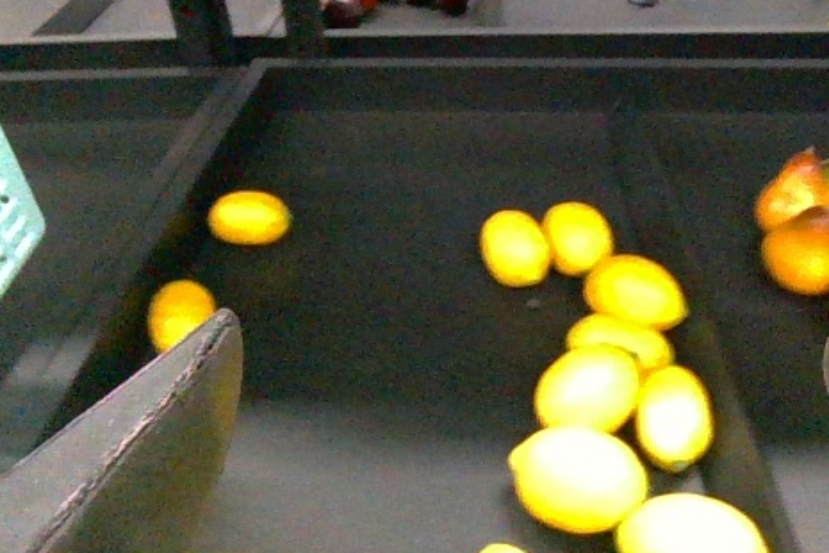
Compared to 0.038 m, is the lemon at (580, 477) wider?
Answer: Yes.
